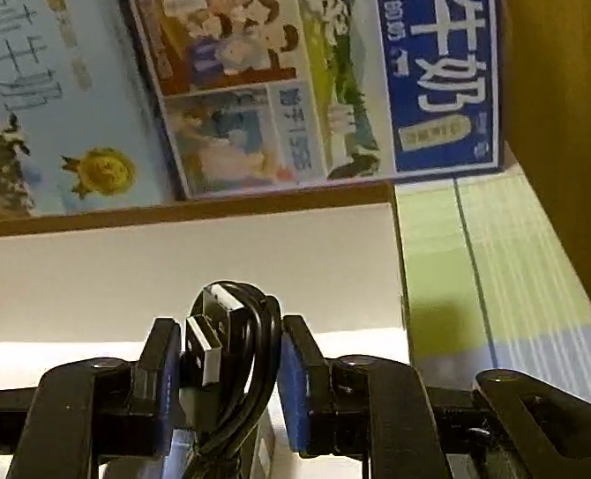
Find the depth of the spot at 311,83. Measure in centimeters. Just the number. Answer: 50.6
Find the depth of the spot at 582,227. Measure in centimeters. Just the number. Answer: 73.4
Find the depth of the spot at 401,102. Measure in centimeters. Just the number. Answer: 51.2
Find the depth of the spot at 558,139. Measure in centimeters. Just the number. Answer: 65.7
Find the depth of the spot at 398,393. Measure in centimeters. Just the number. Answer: 8.9
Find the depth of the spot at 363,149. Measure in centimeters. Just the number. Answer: 54.1
